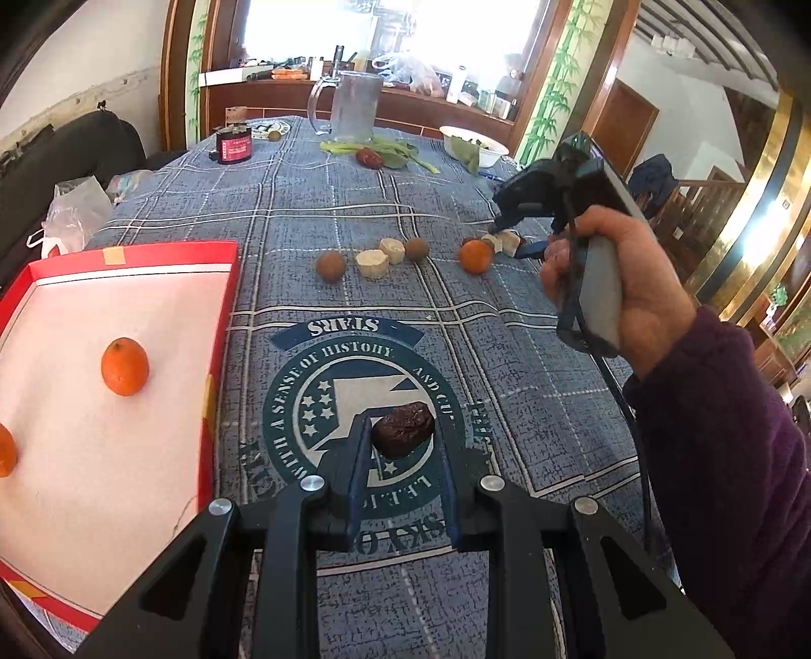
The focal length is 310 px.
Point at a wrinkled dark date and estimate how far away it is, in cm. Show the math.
Location: (403, 430)
Opposite edges: (390, 411), (416, 447)
Size in the image = √((416 − 390)² + (447 − 411)²) = 44 px
Real size ≈ 1.8 cm
Distance from the camera = focal length × real size / size in the image = 310 × 1.8 / 44 = 12.7 cm
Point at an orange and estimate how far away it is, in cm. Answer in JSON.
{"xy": [477, 256], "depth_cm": 28.1}
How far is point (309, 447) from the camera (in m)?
0.16
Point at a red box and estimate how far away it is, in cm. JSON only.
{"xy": [223, 304], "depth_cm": 16.8}
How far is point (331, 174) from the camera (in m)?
0.38
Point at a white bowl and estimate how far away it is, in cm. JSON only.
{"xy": [474, 145], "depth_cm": 49.3}
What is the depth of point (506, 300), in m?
0.28
